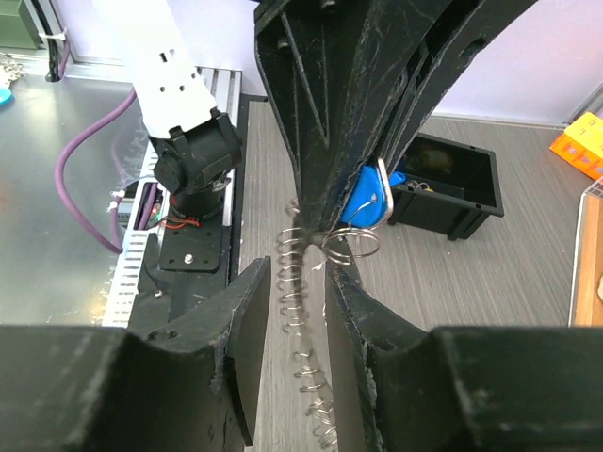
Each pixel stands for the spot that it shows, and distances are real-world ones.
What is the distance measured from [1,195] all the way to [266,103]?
1.318ft

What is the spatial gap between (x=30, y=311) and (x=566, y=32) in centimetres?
89.7

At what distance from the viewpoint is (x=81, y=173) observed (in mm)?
497

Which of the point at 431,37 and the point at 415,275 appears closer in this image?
the point at 431,37

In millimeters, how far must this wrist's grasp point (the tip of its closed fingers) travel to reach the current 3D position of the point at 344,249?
21

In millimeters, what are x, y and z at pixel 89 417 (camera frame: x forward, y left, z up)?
(31, 18, -16)

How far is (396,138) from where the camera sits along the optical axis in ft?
0.405

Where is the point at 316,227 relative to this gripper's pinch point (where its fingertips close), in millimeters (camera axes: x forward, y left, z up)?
(-5, -8, 17)

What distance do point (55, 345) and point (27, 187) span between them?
0.554m

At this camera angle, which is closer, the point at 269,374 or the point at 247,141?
the point at 269,374

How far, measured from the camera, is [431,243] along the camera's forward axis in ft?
1.689

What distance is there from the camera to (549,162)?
25.68 inches

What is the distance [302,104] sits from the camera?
14.1cm

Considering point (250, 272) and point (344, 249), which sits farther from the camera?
point (344, 249)

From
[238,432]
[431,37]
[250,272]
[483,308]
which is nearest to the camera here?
[238,432]

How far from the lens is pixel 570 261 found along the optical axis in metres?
0.530

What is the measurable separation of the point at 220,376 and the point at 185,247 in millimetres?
408

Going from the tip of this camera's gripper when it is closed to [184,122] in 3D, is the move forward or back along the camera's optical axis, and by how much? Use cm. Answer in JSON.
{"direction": "forward", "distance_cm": 20.4}

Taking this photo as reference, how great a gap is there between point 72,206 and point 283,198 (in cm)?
27.8

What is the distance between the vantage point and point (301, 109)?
0.469ft

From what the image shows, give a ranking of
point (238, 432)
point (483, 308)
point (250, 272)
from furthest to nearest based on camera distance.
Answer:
1. point (483, 308)
2. point (250, 272)
3. point (238, 432)

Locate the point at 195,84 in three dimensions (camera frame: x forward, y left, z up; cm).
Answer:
(35.3, 10.3, 13.6)

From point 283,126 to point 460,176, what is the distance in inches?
19.17

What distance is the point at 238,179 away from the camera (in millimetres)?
533

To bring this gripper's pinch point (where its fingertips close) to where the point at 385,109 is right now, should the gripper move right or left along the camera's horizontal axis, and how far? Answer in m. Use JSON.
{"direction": "right", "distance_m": 0.028}

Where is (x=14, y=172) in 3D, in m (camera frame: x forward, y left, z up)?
(0.482, 0.381, 0.070)

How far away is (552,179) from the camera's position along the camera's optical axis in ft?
2.057
